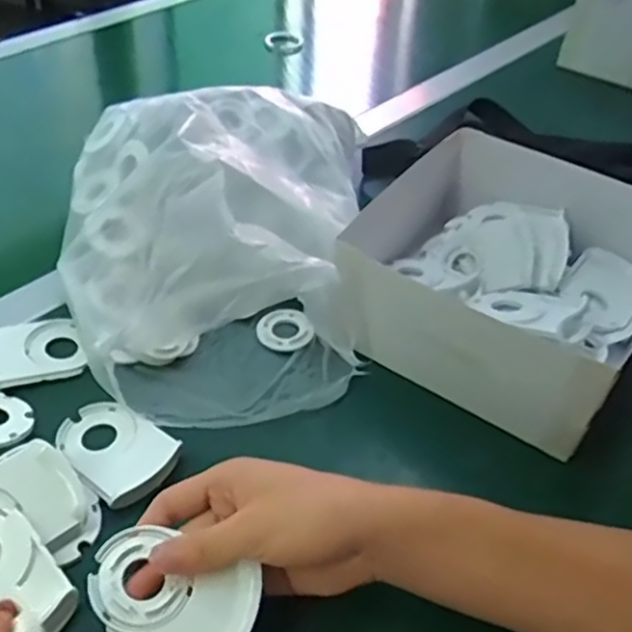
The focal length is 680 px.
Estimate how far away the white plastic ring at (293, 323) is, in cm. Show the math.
Edges: (256, 331), (314, 331)
Physical span ~ 4.5 cm
Apparent span = 314 - 256 = 58 px
Depth = focal length * physical span / apparent span = 680 * 4.5 / 58 = 52.8 cm
